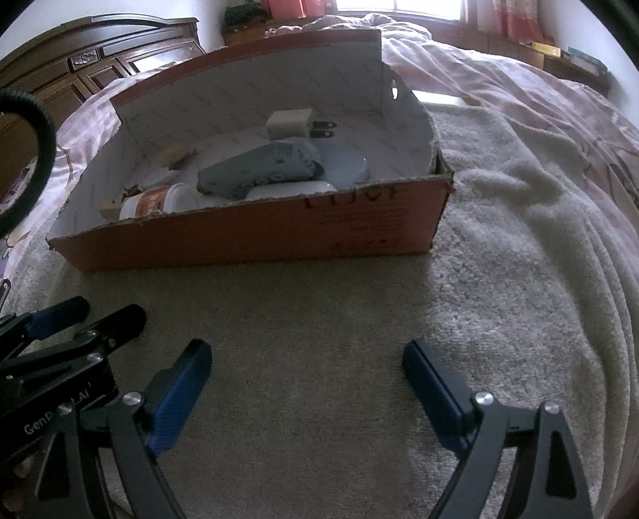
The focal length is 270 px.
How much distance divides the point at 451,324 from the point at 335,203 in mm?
79

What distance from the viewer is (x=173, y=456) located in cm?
9.0

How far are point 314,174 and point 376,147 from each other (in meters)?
0.076

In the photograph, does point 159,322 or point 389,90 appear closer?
point 159,322

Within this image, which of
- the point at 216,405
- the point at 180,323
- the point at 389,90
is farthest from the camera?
the point at 389,90

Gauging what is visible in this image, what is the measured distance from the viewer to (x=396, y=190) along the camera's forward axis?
4.10 inches

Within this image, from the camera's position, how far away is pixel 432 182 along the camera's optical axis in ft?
0.333

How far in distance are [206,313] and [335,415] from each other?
0.085 m

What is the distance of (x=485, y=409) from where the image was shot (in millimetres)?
61

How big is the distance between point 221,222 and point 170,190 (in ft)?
0.162

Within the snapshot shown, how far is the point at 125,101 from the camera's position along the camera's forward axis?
0.612ft

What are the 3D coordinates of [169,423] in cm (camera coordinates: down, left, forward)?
(5.2, 4.7, 6.3)

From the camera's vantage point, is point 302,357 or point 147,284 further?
point 147,284

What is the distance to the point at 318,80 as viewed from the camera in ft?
0.652

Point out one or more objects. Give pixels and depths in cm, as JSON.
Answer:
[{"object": "white plug", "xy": [291, 124], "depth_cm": 15.9}]

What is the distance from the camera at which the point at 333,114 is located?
0.230 metres

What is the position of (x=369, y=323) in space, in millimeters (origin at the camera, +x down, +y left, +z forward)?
(30, -24, 122)

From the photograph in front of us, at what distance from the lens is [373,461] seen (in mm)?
86
